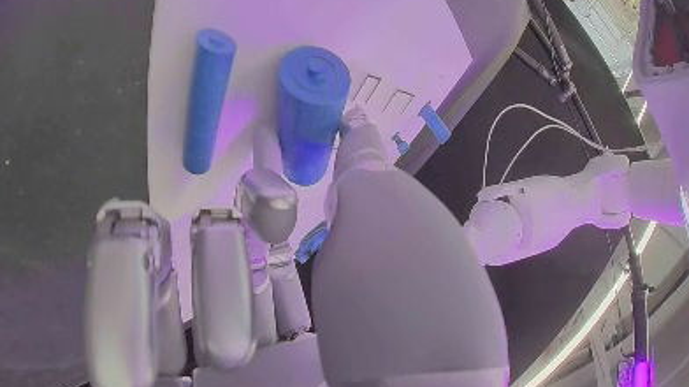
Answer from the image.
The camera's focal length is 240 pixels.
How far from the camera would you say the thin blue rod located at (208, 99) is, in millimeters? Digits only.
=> 77
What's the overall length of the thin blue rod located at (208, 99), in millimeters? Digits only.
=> 49
